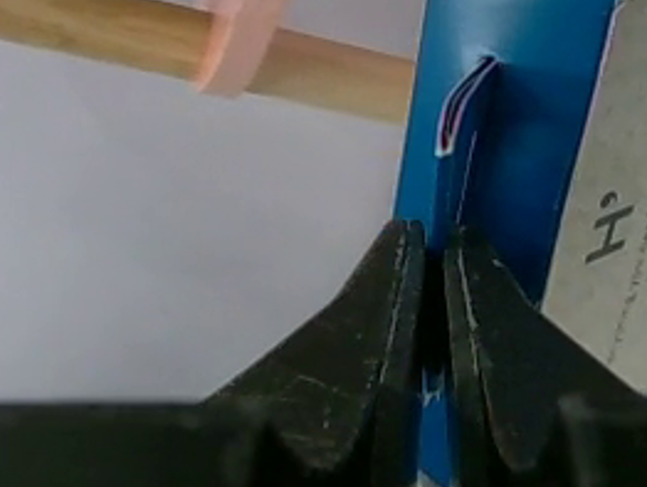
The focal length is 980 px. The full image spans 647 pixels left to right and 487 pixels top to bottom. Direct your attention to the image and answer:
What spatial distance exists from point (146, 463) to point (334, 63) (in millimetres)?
381

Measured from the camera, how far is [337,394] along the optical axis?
8.5 cm

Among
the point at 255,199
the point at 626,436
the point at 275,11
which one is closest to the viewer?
the point at 626,436

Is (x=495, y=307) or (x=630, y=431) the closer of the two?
(x=630, y=431)

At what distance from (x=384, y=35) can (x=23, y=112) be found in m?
0.23

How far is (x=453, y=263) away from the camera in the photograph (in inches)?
4.93

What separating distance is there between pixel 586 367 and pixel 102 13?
33.2 centimetres

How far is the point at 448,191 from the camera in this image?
133mm

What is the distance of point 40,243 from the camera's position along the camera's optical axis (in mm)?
658

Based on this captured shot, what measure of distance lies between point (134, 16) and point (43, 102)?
0.834 feet

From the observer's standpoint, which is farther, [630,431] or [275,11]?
[275,11]

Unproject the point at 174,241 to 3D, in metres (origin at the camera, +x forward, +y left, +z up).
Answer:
(0.674, 0.098, 0.003)

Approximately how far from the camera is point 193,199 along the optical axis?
66.5cm

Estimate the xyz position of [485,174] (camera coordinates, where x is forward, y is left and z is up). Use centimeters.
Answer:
(14.1, -2.4, 1.0)

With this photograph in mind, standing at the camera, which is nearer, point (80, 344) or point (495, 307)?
point (495, 307)

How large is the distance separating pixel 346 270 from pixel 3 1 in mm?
376

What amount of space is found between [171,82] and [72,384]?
0.721ft

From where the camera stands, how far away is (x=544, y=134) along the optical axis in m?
0.13

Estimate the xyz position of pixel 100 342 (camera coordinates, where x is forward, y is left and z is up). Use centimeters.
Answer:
(69.2, 14.9, -6.4)

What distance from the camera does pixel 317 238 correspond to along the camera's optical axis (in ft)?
2.27

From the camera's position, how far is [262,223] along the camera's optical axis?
681 mm

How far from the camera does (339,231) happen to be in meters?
0.69

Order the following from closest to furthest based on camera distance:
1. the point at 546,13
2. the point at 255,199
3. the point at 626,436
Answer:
the point at 626,436 < the point at 546,13 < the point at 255,199
